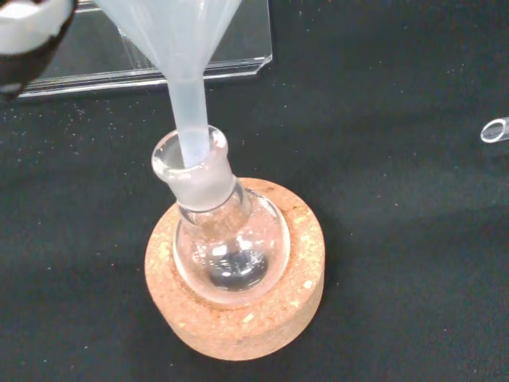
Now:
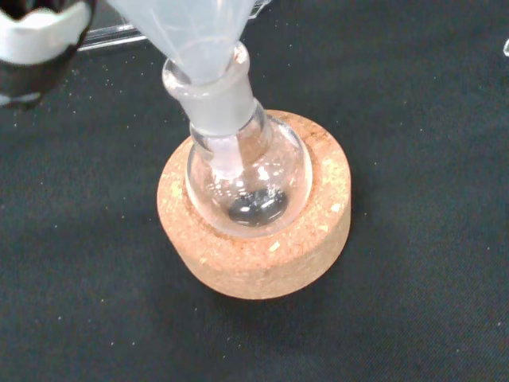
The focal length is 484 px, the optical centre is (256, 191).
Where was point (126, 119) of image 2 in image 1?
[125, 166]
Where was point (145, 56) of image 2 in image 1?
[147, 103]
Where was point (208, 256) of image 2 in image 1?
[187, 322]
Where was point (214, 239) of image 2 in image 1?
[194, 304]
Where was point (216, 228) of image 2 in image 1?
[197, 292]
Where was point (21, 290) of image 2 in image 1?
[12, 329]
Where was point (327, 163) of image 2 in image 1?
[304, 239]
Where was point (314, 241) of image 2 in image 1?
[285, 316]
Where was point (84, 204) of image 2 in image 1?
[78, 249]
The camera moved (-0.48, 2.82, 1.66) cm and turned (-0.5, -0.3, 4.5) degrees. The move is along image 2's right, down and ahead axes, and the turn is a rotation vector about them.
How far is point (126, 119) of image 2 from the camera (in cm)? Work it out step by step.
Match in image 1: (125, 166)
Lens distortion: small
With the camera's turn undone = (125, 166) rotated by (0.5, 0.3, -4.5) degrees = (126, 172)
Parallax in y = 172 - 119 = 53 px
Pixels from centre = 172 - 191 = -19 px
Depth = (focal length * move down - pixels from centre * move ahead) / parallax = (484 * 2.82 - (-19) * 1.66) / 53 = (1364.88 - (-31.54)) / 53 = 1396.42 / 53 = 26.3 cm
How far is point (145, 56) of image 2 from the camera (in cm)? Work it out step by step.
Match in image 1: (147, 103)
Lens distortion: small
With the camera's turn undone = (147, 103) rotated by (0.5, 0.3, -4.5) degrees = (143, 107)
Parallax in y = 107 - 56 = 51 px
Pixels from centre = 107 - 191 = -84 px
Depth = (focal length * move down - pixels from centre * move ahead) / parallax = (484 * 2.82 - (-84) * 1.66) / 51 = (1364.88 - (-139.44)) / 51 = 1504.32 / 51 = 29.5 cm
